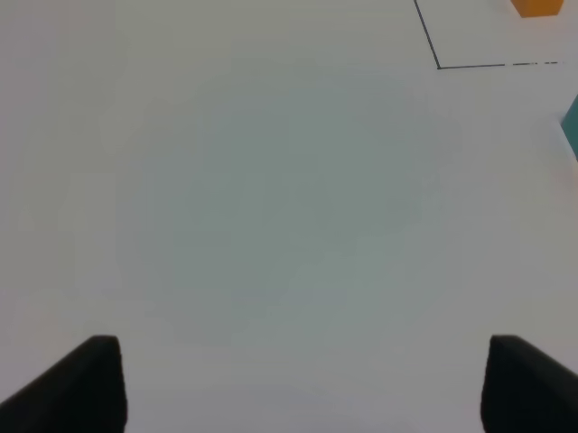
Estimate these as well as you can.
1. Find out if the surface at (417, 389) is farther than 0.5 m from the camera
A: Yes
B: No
B
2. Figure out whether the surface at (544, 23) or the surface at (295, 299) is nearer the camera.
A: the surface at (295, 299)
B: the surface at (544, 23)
A
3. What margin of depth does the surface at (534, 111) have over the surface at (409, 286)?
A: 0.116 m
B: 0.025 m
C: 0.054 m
A
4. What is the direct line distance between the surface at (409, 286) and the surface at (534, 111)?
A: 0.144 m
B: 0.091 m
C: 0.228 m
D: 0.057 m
C
